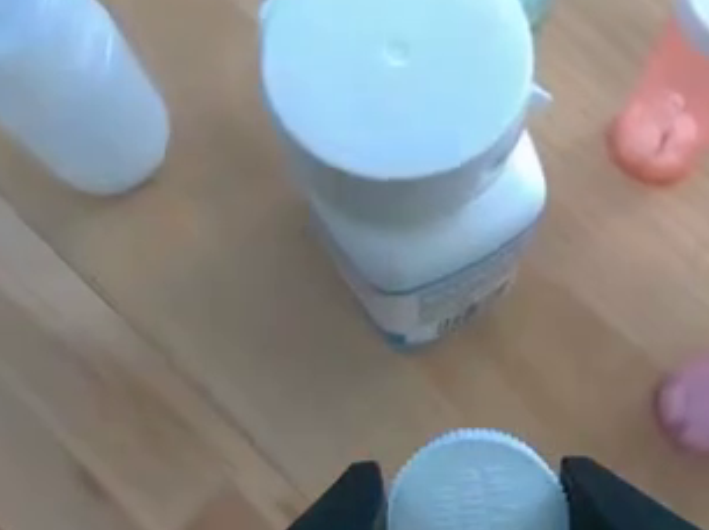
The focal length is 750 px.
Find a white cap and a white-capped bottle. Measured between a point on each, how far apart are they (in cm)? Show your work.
White cap: at (477, 510), depth ≈ 10.1 cm
White-capped bottle: at (396, 52), depth ≈ 10.6 cm
Offset across the image ≈ 6.5 cm
Depth offset = 10.6 - 10.1 = 0.5 cm
Distance = sqrt(offset across the image^2 + depth offset^2) = sqrt(6.5^2 + 0.5^2) = 6.5 cm
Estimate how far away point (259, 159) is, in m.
0.191
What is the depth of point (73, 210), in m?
0.190
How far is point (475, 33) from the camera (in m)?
0.107
